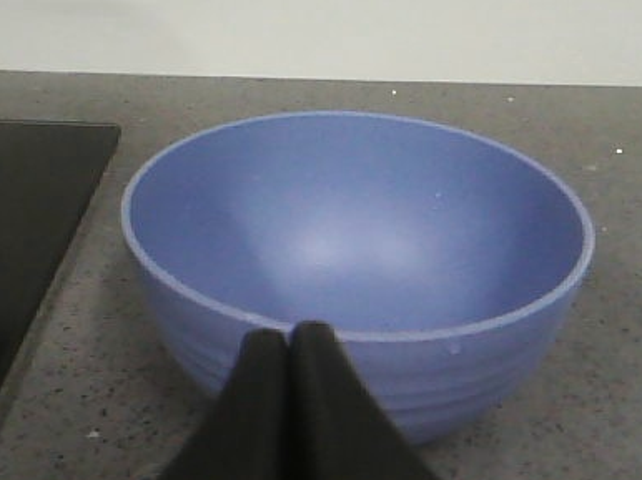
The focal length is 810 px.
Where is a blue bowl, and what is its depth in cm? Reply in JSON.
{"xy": [409, 233], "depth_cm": 33.3}
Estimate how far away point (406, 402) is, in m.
0.204
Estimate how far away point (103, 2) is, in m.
0.568
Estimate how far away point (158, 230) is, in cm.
27.7
